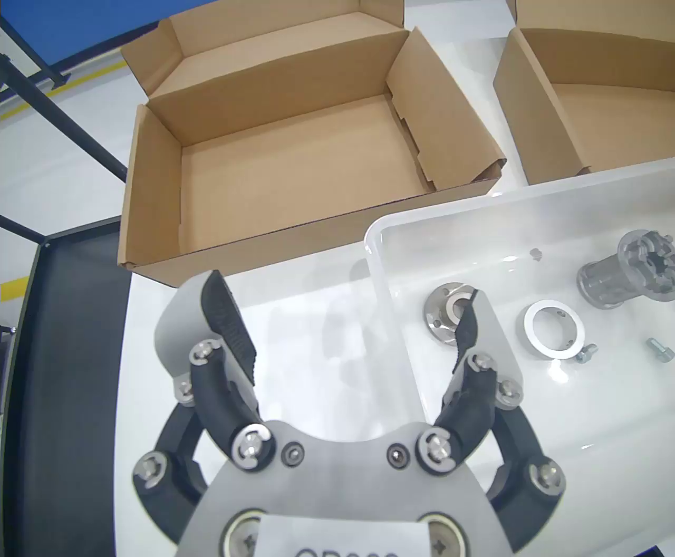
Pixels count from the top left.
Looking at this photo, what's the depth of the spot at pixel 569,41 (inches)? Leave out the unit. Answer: 10
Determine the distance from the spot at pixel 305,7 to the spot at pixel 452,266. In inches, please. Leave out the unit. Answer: 18
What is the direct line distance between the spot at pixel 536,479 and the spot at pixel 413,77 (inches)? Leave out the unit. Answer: 14
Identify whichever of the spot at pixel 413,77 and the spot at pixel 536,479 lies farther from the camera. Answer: spot at pixel 413,77
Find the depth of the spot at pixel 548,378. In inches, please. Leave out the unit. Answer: 8
